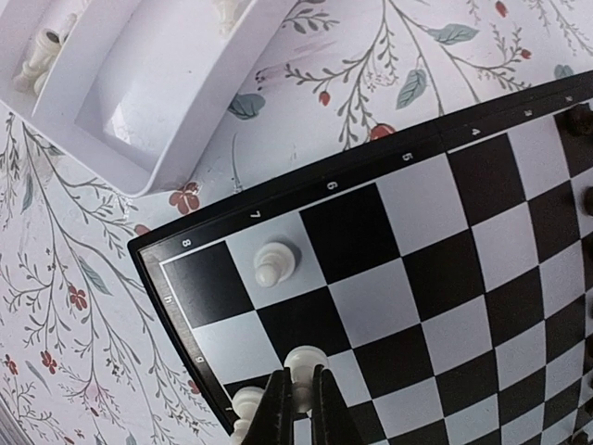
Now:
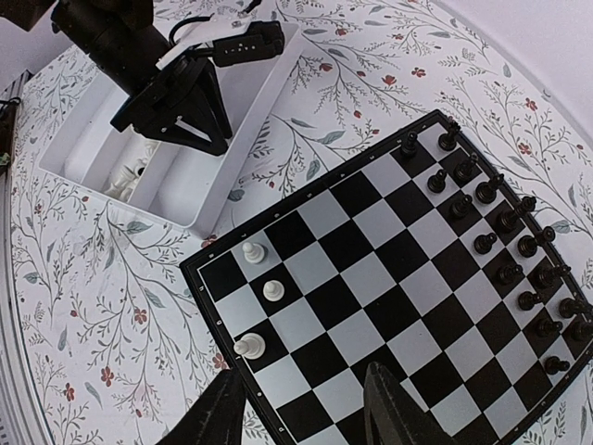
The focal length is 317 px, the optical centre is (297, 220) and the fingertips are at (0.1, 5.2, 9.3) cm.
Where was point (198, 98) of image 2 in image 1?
out of view
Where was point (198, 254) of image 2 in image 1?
[163, 232]
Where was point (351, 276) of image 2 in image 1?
[437, 330]
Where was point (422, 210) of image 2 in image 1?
[566, 240]
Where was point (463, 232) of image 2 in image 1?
[591, 286]
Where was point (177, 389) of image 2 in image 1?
[140, 402]
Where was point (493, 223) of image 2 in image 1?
out of view
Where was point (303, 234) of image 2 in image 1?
[378, 237]
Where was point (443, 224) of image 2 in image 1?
[579, 269]
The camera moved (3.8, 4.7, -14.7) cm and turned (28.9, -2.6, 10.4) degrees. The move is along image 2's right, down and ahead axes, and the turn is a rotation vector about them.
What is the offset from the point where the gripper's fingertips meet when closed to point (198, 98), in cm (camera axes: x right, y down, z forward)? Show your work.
Match in image 1: out of view, so can't triangulate
Depth by eye ≈ 23.1 cm
Right of the camera ≈ -7.9 cm
Down from the camera ≈ -9.7 cm
From the fingertips = (right, down, depth) − fingertips = (-7.9, -9.7, 23.1) − (0.1, 5.2, 9.3) = (-8.0, -14.9, 13.8) cm
Between the fingers? no
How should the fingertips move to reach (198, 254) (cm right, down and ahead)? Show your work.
Match in image 1: (163, 232)
Lens distortion: small
With the camera's turn undone = (163, 232) rotated by (-28.9, 2.6, -10.4) degrees = (178, 437)
Shift in y = 437 − 254 = 183 px
Pixels from centre = 437 − 220 = 217 px
Depth = (focal length × move down − pixels from centre × move ahead) ÷ shift = (317 × 4.7 − 217 × (-14.7)) ÷ 183 = (1489.9 − (-3189.9)) ÷ 183 = 4679.8 ÷ 183 = 25.6 cm
Right of the camera ≈ -8.3 cm
Down from the camera ≈ 2.9 cm
From the fingertips = (right, down, depth) − fingertips = (-8.3, 2.9, 25.6) − (0.1, 5.2, 9.3) = (-8.4, -2.3, 16.3) cm
Between the fingers? no
